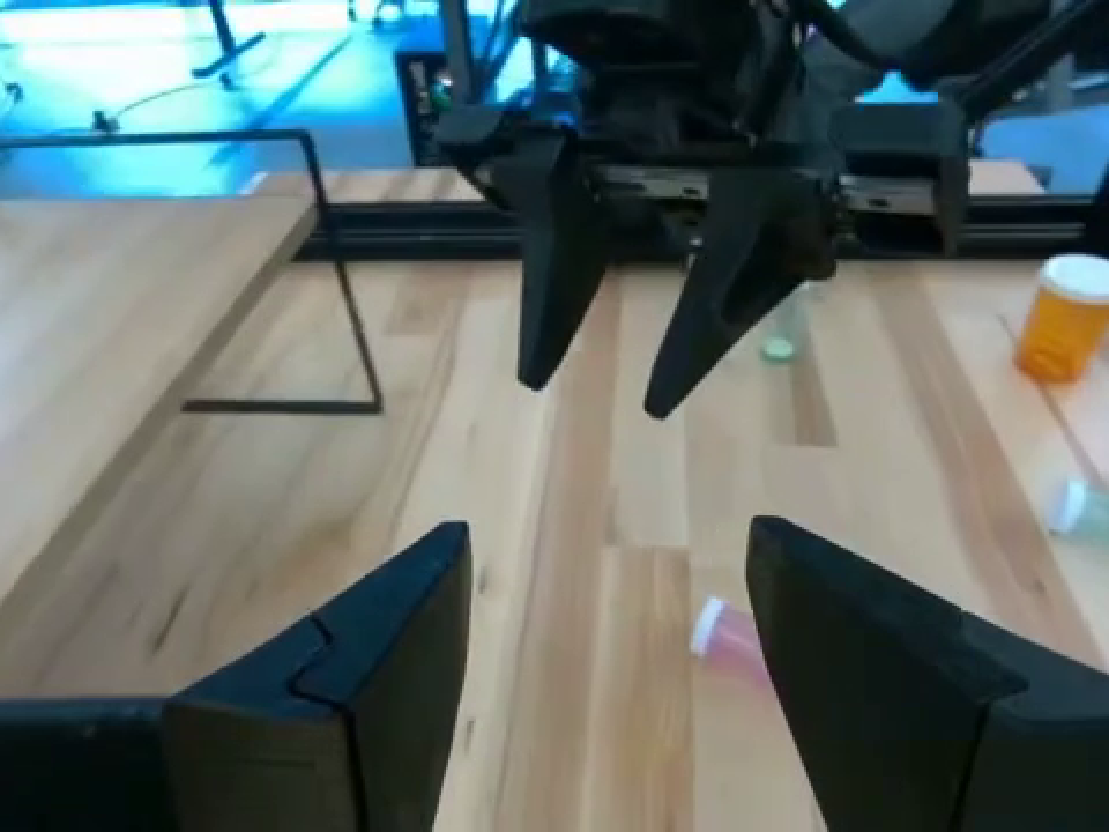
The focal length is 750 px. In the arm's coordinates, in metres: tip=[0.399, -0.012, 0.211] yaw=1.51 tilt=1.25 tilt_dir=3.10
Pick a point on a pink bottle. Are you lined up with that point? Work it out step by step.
Pink bottle: at (728, 629)
Spot straight below the gripper: below the picture
Gap right in the picture ~ 0.061 m
Gap up in the picture ~ 0.127 m
Picture right, in the arm's axes = (cos(yaw), sin(yaw)) = (cos(1.51), sin(1.51)) = (0.061, 0.998)
Picture up, in the arm's axes = (-sin(yaw), cos(yaw)) = (-0.998, 0.061)
Move = gap right * picture right + gap up * picture up = 0.061 * (0.061, 0.998) + 0.127 * (-0.998, 0.061) = (-0.123, 0.069) m
New position = tip + move = (0.399, -0.012) + (-0.123, 0.069) = (0.276, 0.057) m
Length of the move = sqrt((-0.123)**2 + 0.069**2) = 0.141 m
Lined up (within 0.02 m)? 0.141 >= 0.02, so no
